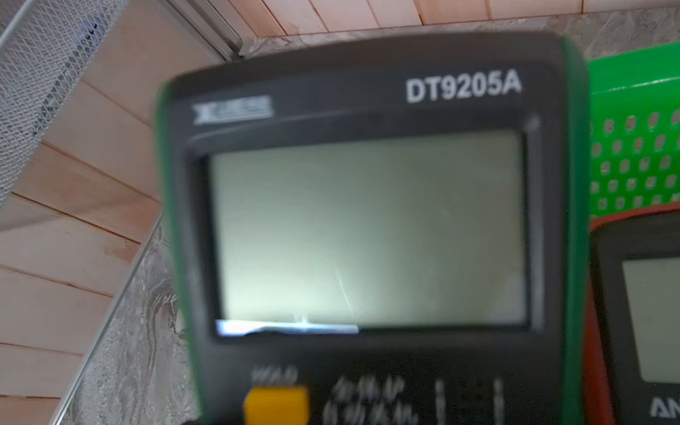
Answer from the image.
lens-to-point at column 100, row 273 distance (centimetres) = 45.3
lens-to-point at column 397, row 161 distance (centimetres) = 6.7
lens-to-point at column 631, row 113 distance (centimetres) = 14.2
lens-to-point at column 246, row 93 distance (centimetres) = 7.1
